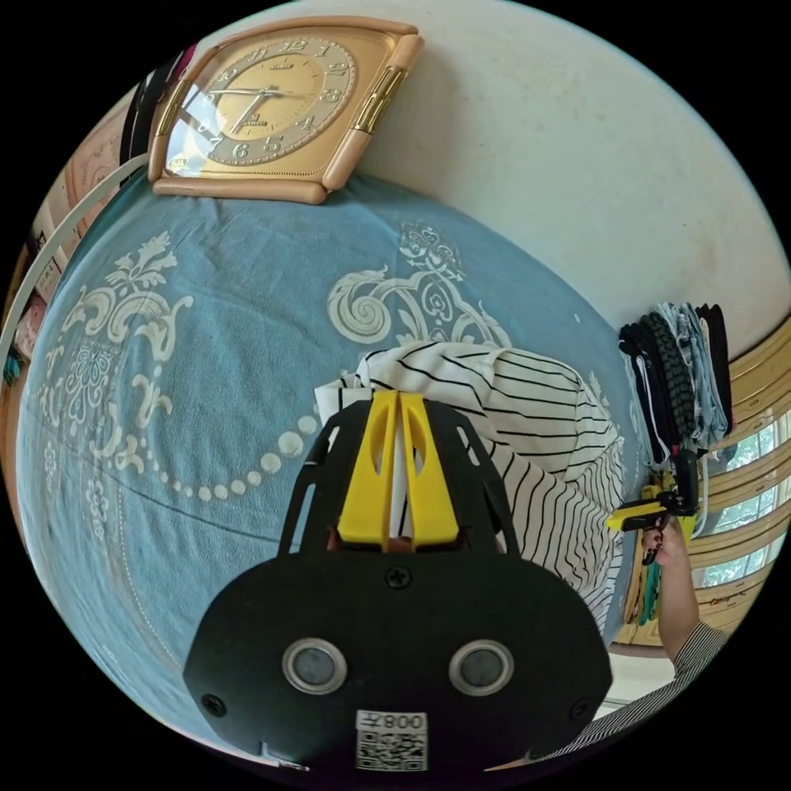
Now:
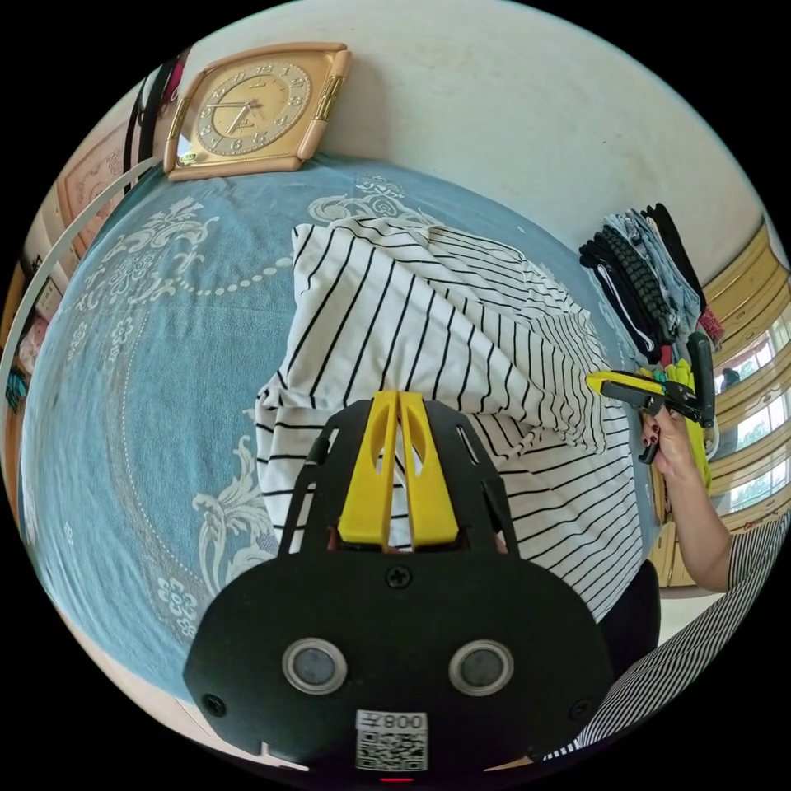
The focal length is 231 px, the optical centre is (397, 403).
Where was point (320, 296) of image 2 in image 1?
hidden
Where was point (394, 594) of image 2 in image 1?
on the gripper
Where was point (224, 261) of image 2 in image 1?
[201, 422]
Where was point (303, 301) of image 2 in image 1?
hidden
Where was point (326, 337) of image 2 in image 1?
hidden
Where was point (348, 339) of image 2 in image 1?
hidden
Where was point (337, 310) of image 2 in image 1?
hidden
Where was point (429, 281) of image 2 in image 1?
hidden
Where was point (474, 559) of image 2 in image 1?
on the gripper
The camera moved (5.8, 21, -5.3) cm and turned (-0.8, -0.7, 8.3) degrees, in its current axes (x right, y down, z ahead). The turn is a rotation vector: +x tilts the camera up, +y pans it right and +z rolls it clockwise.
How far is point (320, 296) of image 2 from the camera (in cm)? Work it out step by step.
In image 1: hidden, so can't triangulate
Depth by eye ≈ 19.6 cm
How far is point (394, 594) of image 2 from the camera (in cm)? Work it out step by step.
In image 1: it moves with the camera, so can't triangulate
Depth by eye ≈ 4.3 cm
